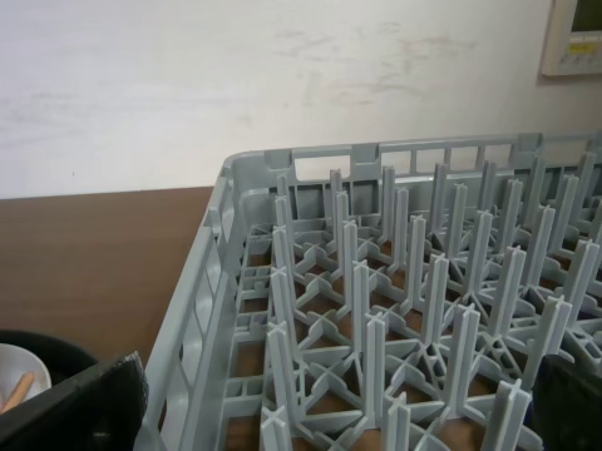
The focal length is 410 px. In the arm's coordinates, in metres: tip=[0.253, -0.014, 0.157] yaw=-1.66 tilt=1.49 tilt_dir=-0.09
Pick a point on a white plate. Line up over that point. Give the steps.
White plate: pixel (13, 361)
Going straight down, the gripper lands: below the picture
Gap right in the picture ~ -0.248 m
Gap up in the picture ~ 0.143 m
Picture right, in the arm's axes = (cos(yaw), sin(yaw)) = (cos(-1.66), sin(-1.66)) = (-0.089, -0.996)
Picture up, in the arm's axes = (-sin(yaw), cos(yaw)) = (0.996, -0.089)
Move = gap right * picture right + gap up * picture up = -0.248 * (-0.089, -0.996) + 0.143 * (0.996, -0.089) = (0.165, 0.234) m
Target = tip + move = (0.253, -0.014) + (0.165, 0.234) = (0.418, 0.220) m
Length of the move = sqrt(0.165**2 + 0.234**2) = 0.286 m
Lined up before the move (within 0.02 m)? 0.286 >= 0.02, so no
